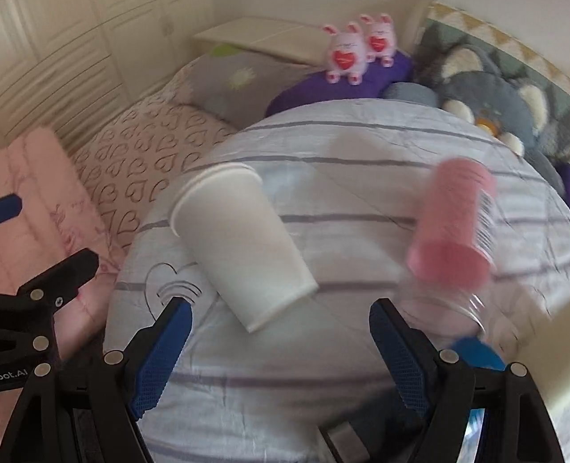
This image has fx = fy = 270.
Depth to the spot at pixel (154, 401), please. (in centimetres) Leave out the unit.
6.9
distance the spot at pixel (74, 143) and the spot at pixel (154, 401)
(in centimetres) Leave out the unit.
185.9
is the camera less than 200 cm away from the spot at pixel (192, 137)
yes
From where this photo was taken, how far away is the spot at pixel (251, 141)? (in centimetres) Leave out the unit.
28.6
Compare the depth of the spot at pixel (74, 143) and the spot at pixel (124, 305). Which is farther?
spot at pixel (74, 143)
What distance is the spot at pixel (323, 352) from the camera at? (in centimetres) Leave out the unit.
17.3
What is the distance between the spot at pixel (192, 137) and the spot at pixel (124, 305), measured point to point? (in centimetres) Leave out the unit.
89.5
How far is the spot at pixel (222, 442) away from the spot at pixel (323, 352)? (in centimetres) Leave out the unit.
9.5
